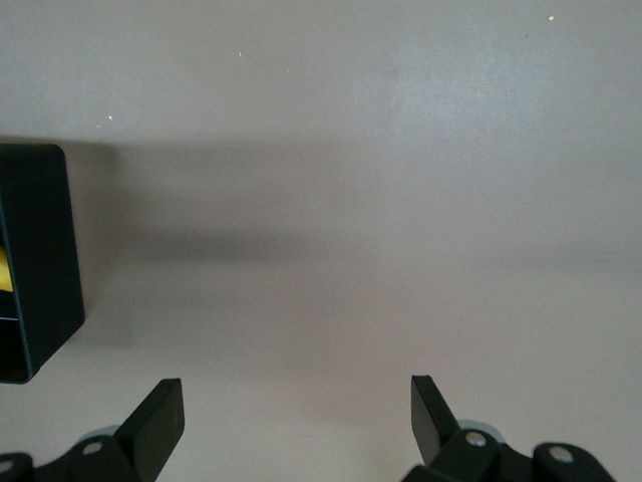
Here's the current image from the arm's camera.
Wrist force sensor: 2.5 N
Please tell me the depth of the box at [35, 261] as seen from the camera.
38.4 centimeters

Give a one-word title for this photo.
Gripper

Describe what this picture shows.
A robot gripper's two black fingers reach in from the bottom edge over a plain pale grey surface, with a dark open-sided object partly in view on the left.

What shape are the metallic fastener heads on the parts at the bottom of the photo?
Round

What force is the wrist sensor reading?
The wrist force sensor reads 2.5 N.

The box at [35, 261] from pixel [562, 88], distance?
55.1 centimeters

